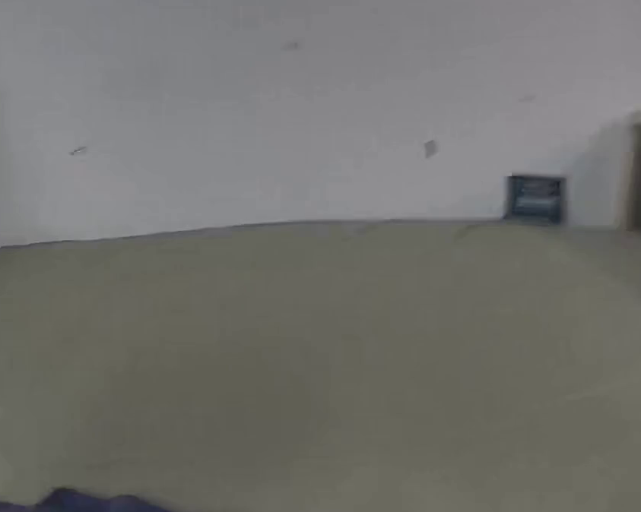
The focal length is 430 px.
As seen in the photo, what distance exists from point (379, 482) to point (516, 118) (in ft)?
3.524

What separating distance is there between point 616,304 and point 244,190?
3.000 feet

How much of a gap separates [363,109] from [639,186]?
2.517 feet

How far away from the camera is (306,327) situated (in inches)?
20.95

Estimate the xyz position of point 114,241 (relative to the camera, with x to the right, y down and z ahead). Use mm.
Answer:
(-561, -57, 1106)

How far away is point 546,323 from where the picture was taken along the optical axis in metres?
0.523

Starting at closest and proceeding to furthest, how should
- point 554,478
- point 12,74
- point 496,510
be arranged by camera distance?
point 496,510
point 554,478
point 12,74

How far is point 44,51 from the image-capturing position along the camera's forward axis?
1.043m

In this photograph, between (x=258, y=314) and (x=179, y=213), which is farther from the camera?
(x=179, y=213)

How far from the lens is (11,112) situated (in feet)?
3.596

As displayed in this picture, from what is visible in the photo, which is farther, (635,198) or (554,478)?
(635,198)

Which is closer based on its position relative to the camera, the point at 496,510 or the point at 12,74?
the point at 496,510

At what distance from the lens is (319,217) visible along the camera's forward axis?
1.171 m

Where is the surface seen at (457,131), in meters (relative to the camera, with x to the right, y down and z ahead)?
(0.356, -0.337, 1.093)

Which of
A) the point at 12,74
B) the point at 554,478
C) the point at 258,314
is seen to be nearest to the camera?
the point at 554,478

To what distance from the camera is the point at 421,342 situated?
19.13 inches

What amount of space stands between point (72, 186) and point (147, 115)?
32.0 centimetres

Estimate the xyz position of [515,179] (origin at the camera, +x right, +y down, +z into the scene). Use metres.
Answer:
(0.529, -0.227, 1.115)

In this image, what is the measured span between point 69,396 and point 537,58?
126.7 cm

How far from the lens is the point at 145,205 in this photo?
1177mm

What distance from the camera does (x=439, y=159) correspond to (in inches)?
43.94

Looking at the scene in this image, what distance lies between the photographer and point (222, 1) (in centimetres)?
101.4

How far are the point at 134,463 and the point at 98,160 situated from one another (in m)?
1.072
